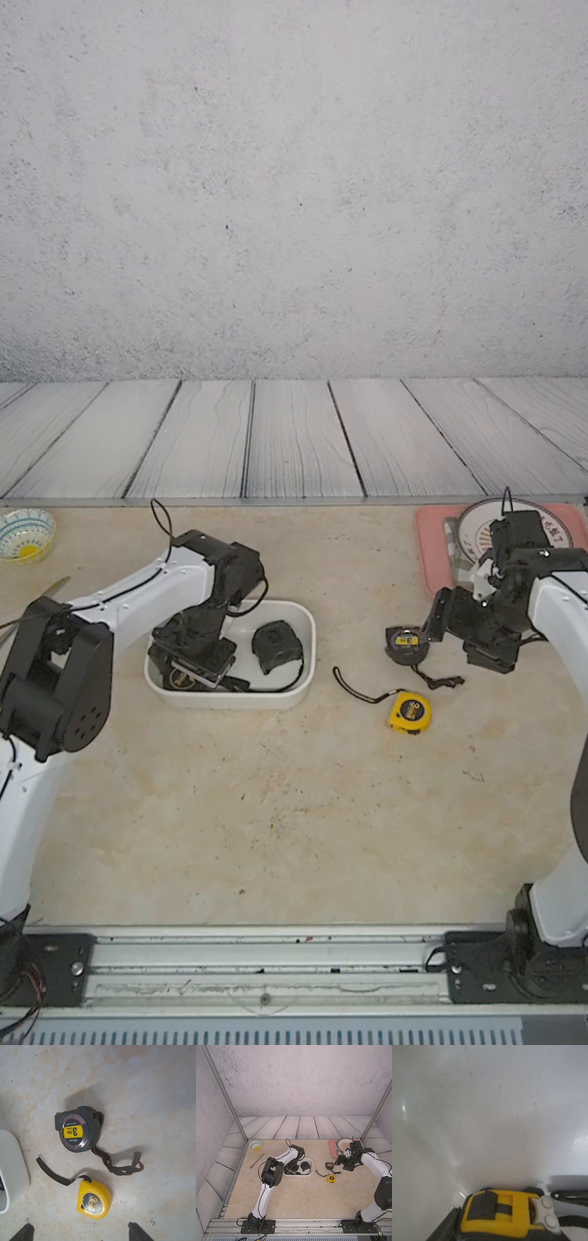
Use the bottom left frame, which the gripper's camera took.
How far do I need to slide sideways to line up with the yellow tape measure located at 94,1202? Right 19 mm.
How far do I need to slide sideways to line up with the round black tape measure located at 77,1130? Left 8 mm.
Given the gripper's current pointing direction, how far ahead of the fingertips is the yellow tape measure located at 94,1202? About 88 mm.
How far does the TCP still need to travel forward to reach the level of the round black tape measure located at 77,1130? About 105 mm.
